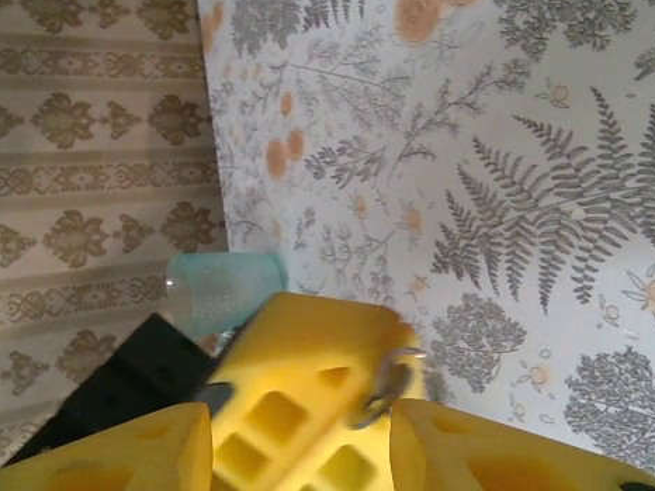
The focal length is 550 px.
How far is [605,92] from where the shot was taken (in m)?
0.25

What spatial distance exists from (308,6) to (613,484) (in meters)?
0.43

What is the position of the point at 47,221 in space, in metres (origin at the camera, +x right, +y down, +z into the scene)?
(-0.324, -0.027, 0.612)

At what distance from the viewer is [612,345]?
0.26 meters

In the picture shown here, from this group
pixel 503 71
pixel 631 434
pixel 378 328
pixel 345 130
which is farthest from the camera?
pixel 345 130

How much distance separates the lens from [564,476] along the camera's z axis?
0.226 ft

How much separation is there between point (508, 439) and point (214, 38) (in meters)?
0.61

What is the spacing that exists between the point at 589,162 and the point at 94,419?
0.757ft

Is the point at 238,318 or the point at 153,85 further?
the point at 153,85

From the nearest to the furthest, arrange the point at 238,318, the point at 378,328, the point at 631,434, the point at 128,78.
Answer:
the point at 378,328, the point at 631,434, the point at 238,318, the point at 128,78

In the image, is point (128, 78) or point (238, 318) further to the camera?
point (128, 78)

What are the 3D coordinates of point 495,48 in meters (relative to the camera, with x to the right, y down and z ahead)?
(0.089, -0.105, 0.292)

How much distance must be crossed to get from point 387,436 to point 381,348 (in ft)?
0.06

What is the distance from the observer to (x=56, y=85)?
62.5 cm

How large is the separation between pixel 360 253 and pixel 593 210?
0.19 m

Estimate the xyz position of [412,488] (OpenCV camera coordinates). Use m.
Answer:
(0.012, 0.035, 0.082)

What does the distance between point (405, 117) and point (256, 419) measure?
27.6 cm

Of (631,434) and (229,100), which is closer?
(631,434)

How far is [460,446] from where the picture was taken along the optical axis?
2.97 inches

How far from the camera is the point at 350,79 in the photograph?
1.320ft

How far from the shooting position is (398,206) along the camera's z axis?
37.5 cm

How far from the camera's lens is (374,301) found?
41.0 centimetres

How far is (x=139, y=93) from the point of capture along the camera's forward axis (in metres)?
0.68
